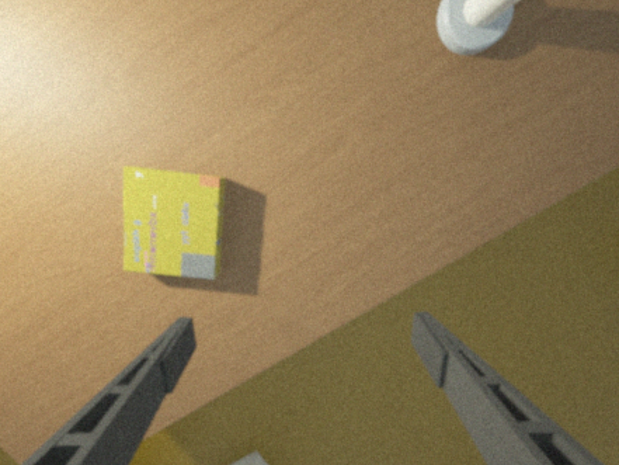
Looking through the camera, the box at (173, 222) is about 363 mm away.
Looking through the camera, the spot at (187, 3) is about 334 mm away.
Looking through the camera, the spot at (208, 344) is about 436 mm away.
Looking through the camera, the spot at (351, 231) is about 407 mm away.
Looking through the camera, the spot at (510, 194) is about 406 mm away.
